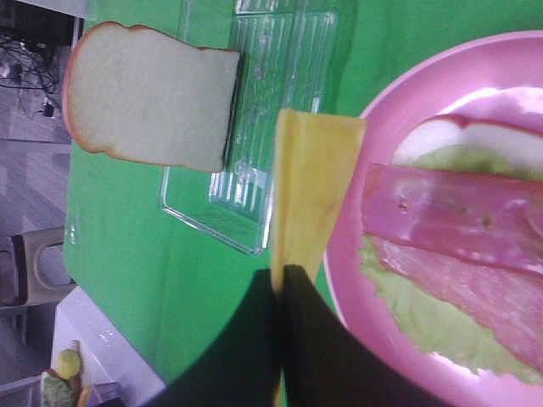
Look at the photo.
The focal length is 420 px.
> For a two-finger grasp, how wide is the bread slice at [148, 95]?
Roughly 13.0 centimeters
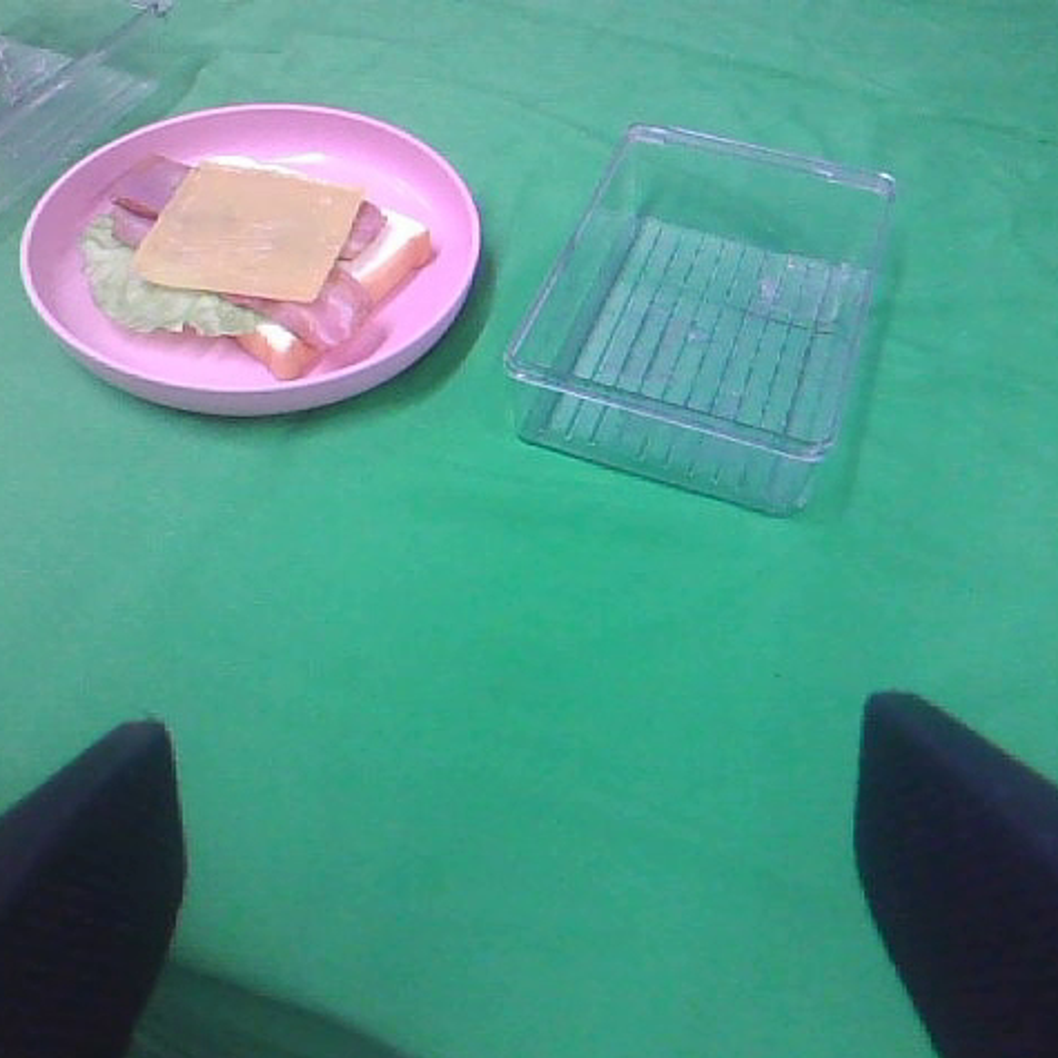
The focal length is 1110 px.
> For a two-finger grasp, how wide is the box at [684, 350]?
Roughly 14.2 centimeters
